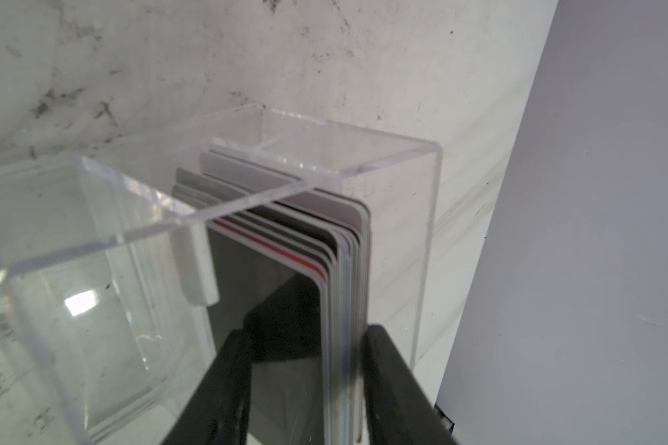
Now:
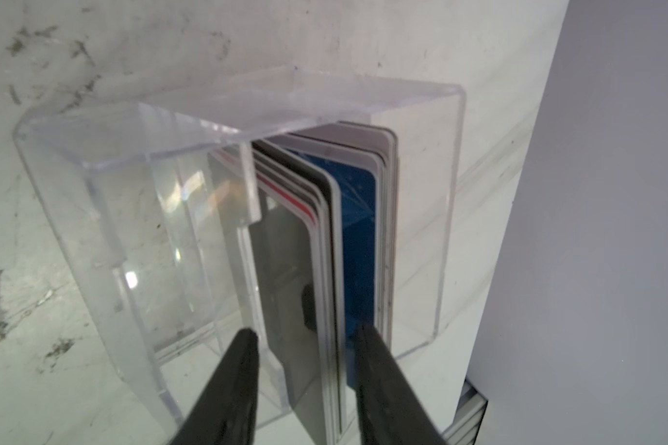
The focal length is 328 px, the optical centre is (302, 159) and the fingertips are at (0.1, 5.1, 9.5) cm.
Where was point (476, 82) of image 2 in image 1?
[460, 131]
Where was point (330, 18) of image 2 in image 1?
[339, 76]
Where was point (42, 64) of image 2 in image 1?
[65, 125]
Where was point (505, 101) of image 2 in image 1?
[483, 148]
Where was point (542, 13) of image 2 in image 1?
[518, 70]
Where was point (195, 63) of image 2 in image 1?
[212, 121]
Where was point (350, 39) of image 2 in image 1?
[355, 95]
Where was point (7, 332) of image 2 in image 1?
out of view
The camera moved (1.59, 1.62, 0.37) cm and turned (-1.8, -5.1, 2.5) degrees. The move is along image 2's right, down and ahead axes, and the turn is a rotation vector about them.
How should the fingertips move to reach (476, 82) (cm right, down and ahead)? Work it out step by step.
Same point in image 1: (460, 131)
Lens distortion: small, but non-square pixels can throw off triangulation
Estimated depth ≈ 21.1 cm
Right of the camera ≈ 11.2 cm
Down from the camera ≈ -4.6 cm
From the fingertips = (right, down, depth) - fingertips = (11.2, -4.6, 21.1) - (0.1, 5.1, 9.5) = (11.1, -9.7, 11.6) cm
Between the fingers? no
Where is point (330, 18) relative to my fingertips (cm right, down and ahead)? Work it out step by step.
Same point in image 1: (339, 76)
Lens distortion: small
Without the rotation = (339, 76) rotated by (1.8, 5.1, -2.5) degrees = (365, 61)
Shift in y = 61 - 18 = 43 px
Pixels from centre = 61 - 159 = -98 px
Depth = (focal length × move down - pixels from centre × move ahead) / shift = (328 × 1.62 - (-98) × 0.37) / 43 = (531.36 - (-36.26)) / 43 = 567.62 / 43 = 13.2 cm
Right of the camera ≈ 1.1 cm
Down from the camera ≈ -5.3 cm
From the fingertips = (right, down, depth) - fingertips = (1.1, -5.3, 13.2) - (0.1, 5.1, 9.5) = (1.0, -10.4, 3.7) cm
Between the fingers? no
